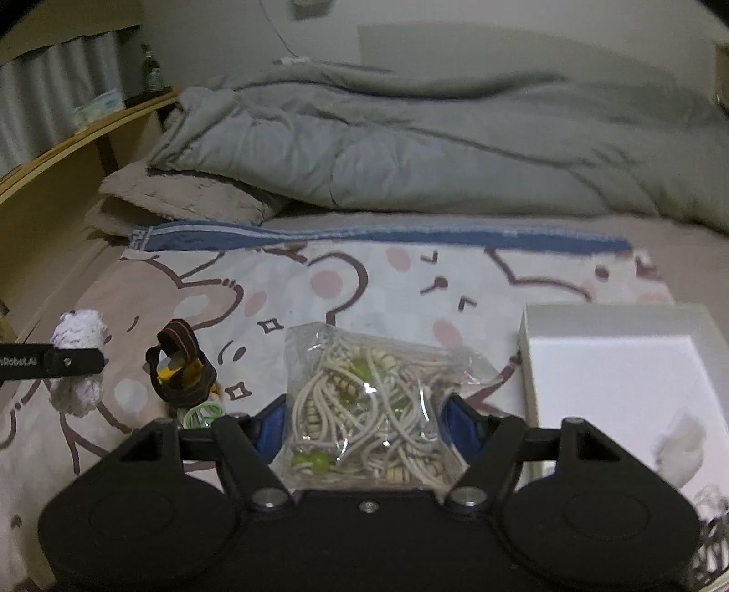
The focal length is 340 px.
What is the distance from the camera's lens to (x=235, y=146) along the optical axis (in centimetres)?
55.8

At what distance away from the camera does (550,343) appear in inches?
13.50

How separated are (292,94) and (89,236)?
0.669 m

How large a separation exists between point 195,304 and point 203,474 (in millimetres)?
290

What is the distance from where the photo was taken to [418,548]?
0.044 metres

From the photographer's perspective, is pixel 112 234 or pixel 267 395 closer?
pixel 267 395

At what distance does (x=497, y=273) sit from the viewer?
42.1 cm

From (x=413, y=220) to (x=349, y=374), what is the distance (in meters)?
0.507

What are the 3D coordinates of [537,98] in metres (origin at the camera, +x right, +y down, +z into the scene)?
(0.442, -0.580, 0.688)

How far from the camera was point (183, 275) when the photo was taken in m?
0.508

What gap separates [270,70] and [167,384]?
834mm

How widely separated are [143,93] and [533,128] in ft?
3.947

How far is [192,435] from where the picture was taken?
0.081 metres

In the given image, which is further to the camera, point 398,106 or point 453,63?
point 453,63

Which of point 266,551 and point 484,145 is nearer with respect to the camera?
point 266,551

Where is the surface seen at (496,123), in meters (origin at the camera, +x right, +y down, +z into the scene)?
(0.253, -0.388, 0.573)

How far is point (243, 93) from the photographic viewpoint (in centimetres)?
66.1

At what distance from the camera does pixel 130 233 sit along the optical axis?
608mm

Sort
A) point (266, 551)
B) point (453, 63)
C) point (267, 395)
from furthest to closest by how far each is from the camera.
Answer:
point (453, 63) → point (267, 395) → point (266, 551)

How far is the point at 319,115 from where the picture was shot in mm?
651

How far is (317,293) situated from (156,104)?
869 millimetres

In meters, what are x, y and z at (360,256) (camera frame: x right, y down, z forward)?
(-0.016, -0.081, 0.462)

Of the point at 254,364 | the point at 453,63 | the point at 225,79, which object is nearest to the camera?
the point at 254,364
